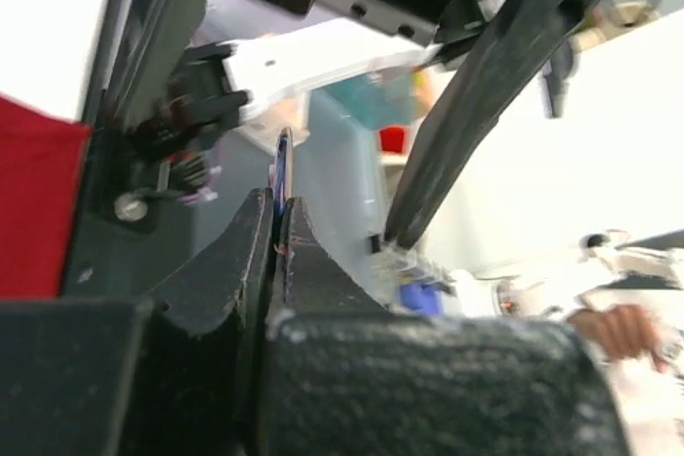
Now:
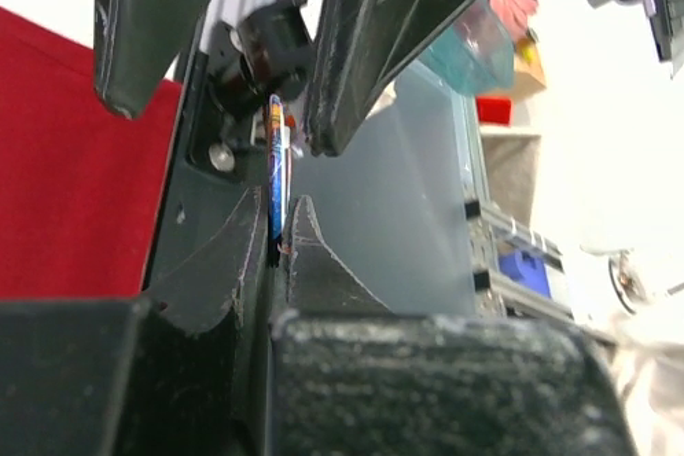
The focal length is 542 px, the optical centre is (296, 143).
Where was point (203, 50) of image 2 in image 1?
[110, 87]
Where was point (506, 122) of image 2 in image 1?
[400, 151]
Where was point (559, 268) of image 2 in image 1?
[452, 294]
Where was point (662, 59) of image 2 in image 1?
[553, 117]
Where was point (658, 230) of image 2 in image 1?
[529, 245]
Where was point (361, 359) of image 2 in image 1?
on the gripper
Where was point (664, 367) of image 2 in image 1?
hidden
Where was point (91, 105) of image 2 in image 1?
out of view
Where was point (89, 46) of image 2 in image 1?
out of view
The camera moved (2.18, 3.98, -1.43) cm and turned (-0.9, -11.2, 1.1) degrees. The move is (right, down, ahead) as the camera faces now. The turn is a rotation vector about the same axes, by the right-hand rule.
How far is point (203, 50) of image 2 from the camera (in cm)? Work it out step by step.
Match in image 1: (110, 87)
Lens distortion: small
With the camera's turn undone = (110, 87) rotated by (0.9, 11.2, -1.1) degrees = (221, 84)
Disparity in y = 84 − 50 = 34 px
Pixels from centre = 84 − 143 = -59 px
Depth = (focal length × move down − pixels from centre × move ahead) / disparity = (542 × 3.98 − (-59) × (-1.43)) / 34 = (2157.16 − 84.37) / 34 = 2072.79 / 34 = 61.0 cm
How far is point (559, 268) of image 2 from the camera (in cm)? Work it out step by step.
Match in image 1: (452, 294)
Lens distortion: small
With the camera's turn undone = (452, 294) rotated by (0.9, 11.2, -1.1) degrees = (577, 292)
Disparity in y = 292 − 268 = 24 px
Pixels from centre = 292 − 143 = 149 px
Depth = (focal length × move down − pixels from centre × move ahead) / disparity = (542 × 3.98 − 149 × (-1.43)) / 24 = (2157.16 − (-213.07)) / 24 = 2370.23 / 24 = 98.8 cm
